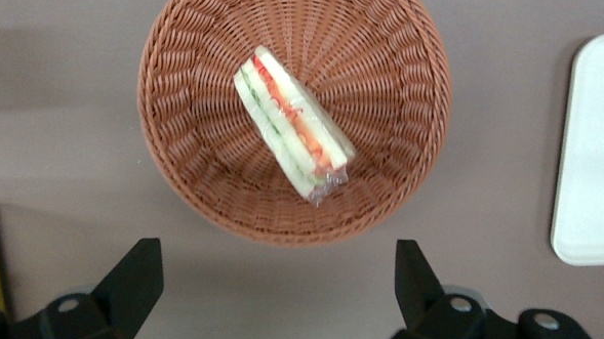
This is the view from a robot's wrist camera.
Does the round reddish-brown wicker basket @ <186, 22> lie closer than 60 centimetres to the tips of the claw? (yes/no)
yes
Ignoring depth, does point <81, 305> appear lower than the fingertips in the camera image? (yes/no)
Yes.
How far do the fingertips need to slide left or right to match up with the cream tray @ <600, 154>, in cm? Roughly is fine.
Just about 34 centimetres to the right.
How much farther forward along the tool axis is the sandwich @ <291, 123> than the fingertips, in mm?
178 millimetres in the pointing direction.
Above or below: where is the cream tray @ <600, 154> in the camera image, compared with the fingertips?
The cream tray @ <600, 154> appears above the fingertips in the camera image.
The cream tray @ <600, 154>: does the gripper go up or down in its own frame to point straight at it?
The gripper should go down.
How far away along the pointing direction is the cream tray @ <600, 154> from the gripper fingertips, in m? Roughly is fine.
The cream tray @ <600, 154> is 0.28 metres ahead.
